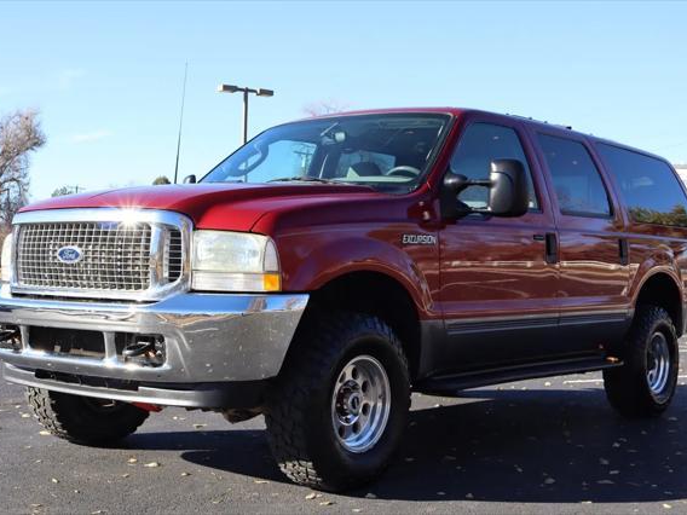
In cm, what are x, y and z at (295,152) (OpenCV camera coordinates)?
(-32, -69, 583)

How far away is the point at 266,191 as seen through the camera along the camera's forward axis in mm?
4456

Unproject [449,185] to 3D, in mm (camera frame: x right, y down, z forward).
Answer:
(607, -413, 5039)

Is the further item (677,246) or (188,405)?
(677,246)

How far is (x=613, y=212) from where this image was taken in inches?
263

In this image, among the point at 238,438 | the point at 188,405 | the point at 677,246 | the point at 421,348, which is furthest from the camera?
the point at 677,246

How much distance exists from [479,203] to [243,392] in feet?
6.79

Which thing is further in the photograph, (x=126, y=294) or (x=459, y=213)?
(x=459, y=213)

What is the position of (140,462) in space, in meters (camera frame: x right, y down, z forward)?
(-1.15, 1.16, 5.00)

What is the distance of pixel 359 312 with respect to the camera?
15.1 ft

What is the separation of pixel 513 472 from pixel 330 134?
242 cm

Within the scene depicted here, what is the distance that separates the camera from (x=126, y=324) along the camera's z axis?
13.2 ft

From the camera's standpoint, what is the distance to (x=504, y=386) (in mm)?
8755

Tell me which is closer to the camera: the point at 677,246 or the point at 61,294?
the point at 61,294

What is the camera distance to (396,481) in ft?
15.3

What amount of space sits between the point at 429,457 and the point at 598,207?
244cm

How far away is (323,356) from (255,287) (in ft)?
1.63

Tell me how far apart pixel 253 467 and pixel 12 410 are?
8.50ft

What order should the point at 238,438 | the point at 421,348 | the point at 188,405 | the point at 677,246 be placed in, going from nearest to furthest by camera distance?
the point at 188,405
the point at 421,348
the point at 238,438
the point at 677,246

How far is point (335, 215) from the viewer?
14.3ft

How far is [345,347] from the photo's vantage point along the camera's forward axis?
4281mm

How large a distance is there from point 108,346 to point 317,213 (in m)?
1.17

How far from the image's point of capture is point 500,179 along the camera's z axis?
495 cm
